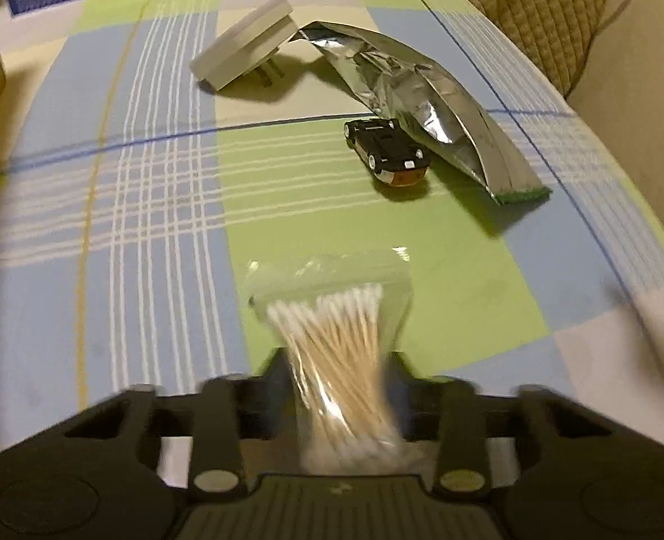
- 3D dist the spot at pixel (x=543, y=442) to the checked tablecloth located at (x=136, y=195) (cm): 21.6
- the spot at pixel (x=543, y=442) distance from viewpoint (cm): 6.7
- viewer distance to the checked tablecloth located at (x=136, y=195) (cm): 20.9
